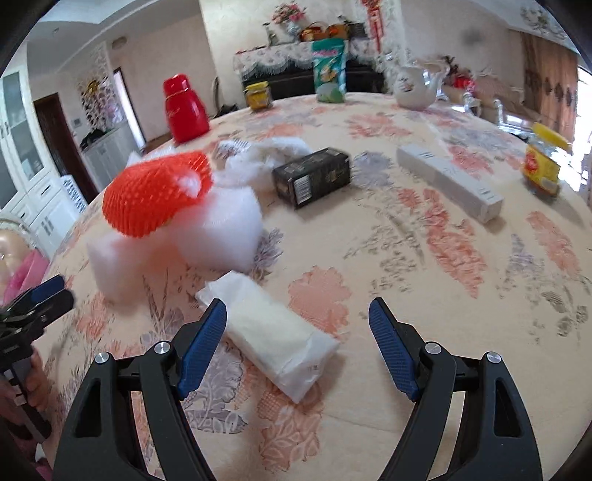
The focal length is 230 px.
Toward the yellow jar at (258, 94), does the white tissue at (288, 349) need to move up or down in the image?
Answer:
up
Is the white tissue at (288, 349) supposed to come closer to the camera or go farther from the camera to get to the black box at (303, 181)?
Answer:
farther
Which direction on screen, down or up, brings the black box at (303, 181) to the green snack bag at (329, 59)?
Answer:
up
